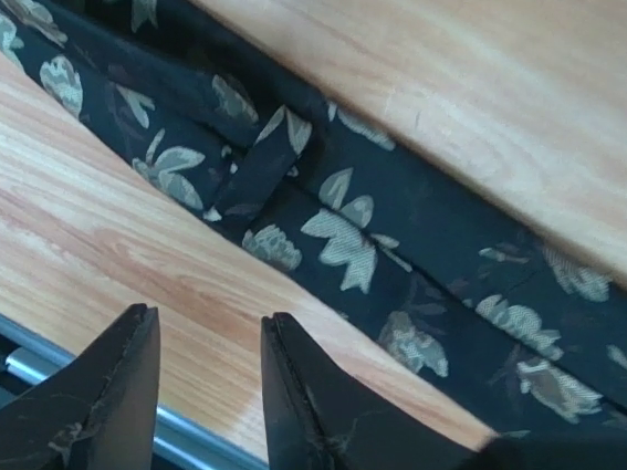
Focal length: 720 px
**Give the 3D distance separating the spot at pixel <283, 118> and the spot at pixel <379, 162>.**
I get 1.3 inches.

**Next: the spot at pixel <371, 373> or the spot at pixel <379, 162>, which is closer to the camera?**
The spot at pixel <379, 162> is the nearer one.

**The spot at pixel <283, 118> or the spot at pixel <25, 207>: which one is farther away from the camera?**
The spot at pixel <25, 207>, I'd say.

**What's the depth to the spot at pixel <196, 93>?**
The depth is 8.9 inches.

